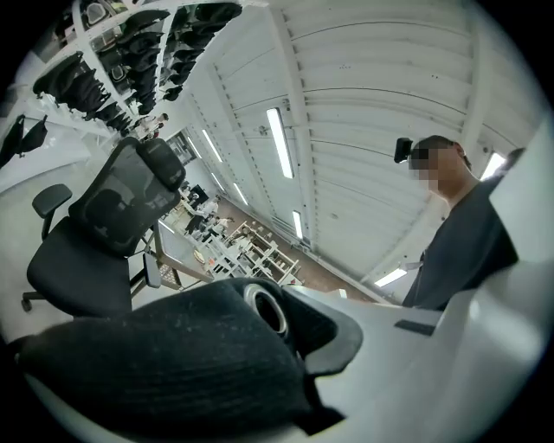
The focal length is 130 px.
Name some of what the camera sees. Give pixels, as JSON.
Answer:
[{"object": "round metal eyelet", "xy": [264, 308]}]

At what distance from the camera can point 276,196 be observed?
427.6 centimetres

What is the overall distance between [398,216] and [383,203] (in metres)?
0.354

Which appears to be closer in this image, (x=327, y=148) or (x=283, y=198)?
(x=327, y=148)

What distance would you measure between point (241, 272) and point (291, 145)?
13.738ft

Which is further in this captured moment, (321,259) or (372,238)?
(321,259)

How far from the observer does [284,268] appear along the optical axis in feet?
14.179

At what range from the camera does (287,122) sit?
1.926 m

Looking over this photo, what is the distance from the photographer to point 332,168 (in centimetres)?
207.5

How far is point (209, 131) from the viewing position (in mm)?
3990

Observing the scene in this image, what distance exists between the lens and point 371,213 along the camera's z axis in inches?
82.59

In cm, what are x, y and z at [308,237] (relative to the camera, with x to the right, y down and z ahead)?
(106.1, 50.6, 424.5)

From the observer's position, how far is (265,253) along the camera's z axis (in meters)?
4.737

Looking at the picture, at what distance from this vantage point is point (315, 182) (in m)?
2.624

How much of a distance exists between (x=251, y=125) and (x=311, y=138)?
5.175 feet

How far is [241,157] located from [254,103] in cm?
205.8

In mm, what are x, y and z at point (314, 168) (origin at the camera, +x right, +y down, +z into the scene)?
(735, -1045, 2365)

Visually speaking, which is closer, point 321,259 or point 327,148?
point 327,148
